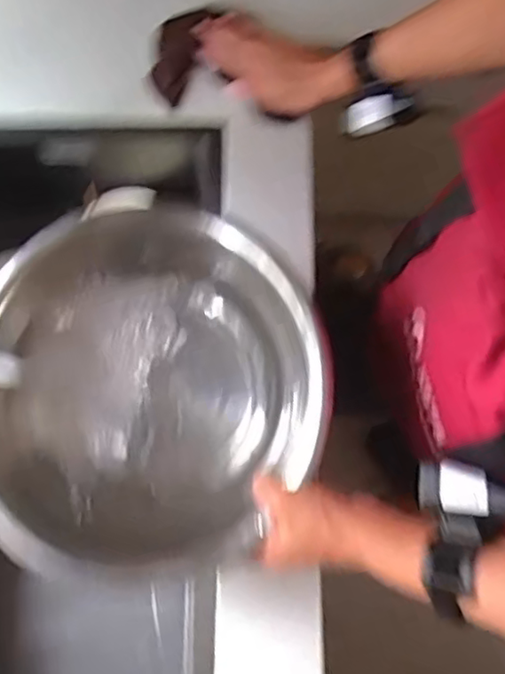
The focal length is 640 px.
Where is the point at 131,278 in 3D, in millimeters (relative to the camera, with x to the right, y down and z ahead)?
(-126, -63, 651)

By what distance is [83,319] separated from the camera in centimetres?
65.8

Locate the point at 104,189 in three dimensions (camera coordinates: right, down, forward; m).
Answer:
(-0.200, -0.200, 0.828)

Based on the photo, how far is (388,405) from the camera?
3.438 ft

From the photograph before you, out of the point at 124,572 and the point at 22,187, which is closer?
the point at 124,572

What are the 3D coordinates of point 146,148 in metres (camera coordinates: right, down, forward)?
(-0.132, -0.235, 0.763)

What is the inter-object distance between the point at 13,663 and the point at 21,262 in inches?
20.28

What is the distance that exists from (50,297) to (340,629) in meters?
0.933

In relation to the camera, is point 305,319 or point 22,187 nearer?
point 305,319

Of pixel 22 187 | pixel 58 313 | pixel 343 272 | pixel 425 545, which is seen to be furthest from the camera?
pixel 343 272

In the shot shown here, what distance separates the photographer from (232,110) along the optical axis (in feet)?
2.335

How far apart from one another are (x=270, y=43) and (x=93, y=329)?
1.252 feet

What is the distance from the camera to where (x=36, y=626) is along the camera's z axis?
83.0cm

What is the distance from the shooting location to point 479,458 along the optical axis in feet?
1.541

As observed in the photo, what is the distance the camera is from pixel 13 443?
595 mm

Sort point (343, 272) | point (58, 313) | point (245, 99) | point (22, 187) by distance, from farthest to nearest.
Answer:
point (343, 272) → point (22, 187) → point (245, 99) → point (58, 313)

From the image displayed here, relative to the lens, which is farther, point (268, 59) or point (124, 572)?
point (268, 59)

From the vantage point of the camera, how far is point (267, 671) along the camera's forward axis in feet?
2.121

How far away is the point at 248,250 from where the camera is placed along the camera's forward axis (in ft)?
1.928

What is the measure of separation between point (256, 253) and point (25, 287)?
8.69 inches

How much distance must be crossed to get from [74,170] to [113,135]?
0.083 meters

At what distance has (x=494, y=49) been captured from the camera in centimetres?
49.2

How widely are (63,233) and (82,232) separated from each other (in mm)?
17
